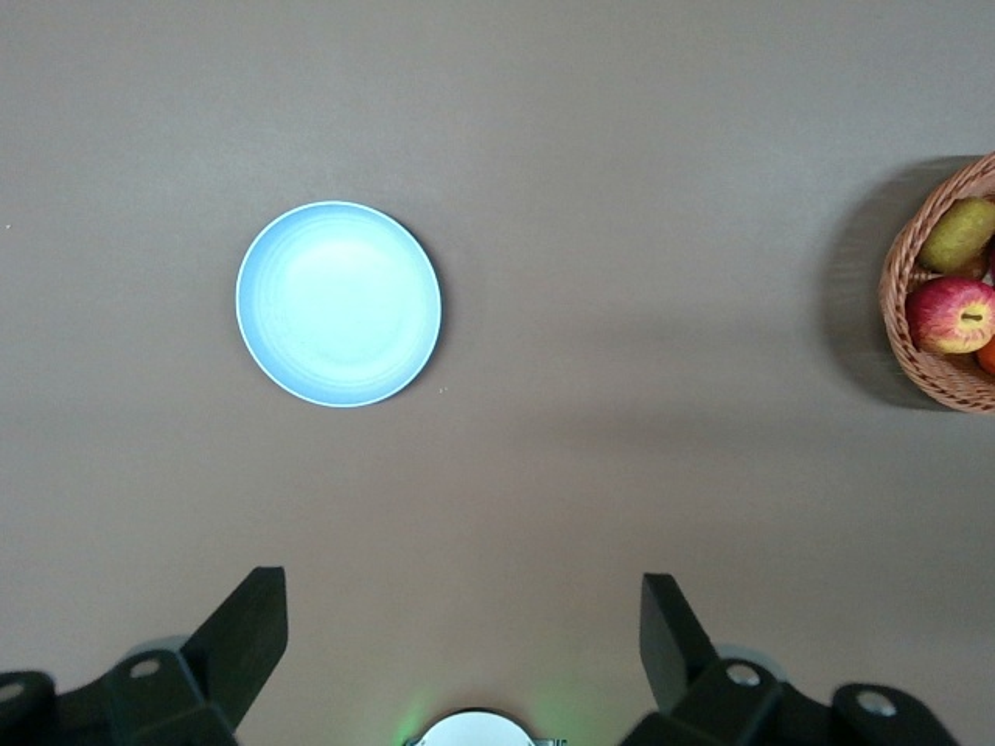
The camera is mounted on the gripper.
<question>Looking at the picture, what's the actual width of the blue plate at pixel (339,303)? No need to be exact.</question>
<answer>20 centimeters.</answer>
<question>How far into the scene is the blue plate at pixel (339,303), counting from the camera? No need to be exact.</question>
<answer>60 centimeters.</answer>
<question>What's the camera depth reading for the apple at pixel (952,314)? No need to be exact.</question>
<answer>53 centimeters.</answer>
